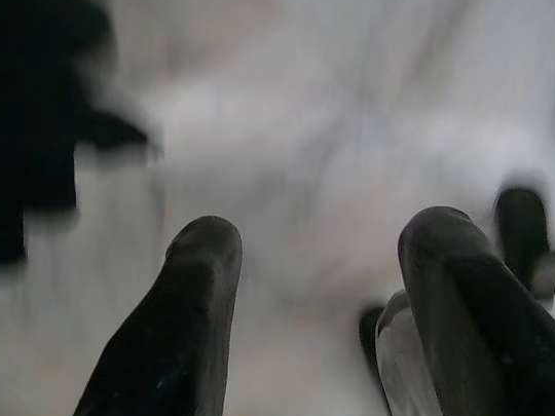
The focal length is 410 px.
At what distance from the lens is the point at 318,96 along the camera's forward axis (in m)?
0.585

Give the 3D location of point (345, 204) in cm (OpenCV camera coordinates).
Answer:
(10.0, -0.3, 59.7)

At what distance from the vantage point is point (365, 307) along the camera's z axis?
60.8 cm

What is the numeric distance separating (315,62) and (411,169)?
203mm

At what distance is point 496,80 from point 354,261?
1.043ft

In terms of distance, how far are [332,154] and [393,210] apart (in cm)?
11.8

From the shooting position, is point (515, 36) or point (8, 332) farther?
point (8, 332)

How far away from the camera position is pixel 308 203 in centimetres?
60.2

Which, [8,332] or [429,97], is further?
[8,332]

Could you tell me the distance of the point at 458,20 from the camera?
55.6cm

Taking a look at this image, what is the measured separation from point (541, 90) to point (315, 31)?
318 millimetres

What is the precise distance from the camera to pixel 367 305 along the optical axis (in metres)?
0.608

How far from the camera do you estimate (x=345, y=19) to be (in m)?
0.570

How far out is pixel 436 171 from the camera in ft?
1.895

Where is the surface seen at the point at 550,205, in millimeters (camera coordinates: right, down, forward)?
(385, -3, 567)

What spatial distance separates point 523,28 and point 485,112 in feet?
0.393

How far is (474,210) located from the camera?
0.579 m

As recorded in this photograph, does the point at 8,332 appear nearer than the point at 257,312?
No

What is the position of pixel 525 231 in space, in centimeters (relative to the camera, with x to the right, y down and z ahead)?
(34.8, 3.3, 56.4)

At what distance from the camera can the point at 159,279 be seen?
0.076 meters

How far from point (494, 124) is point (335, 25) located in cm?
25.9
